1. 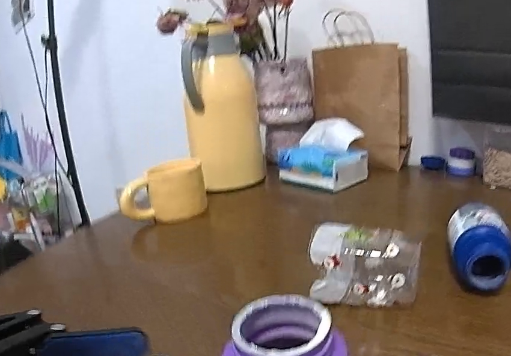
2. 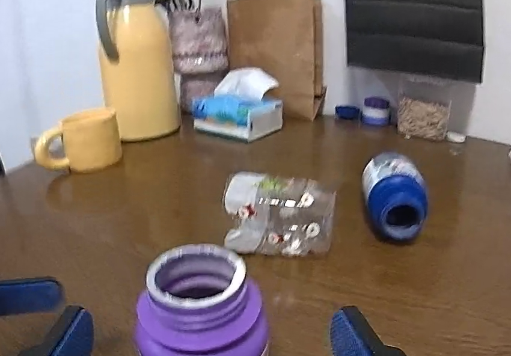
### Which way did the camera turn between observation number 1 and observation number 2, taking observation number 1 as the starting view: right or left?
right

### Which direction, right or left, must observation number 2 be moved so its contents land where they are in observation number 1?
right

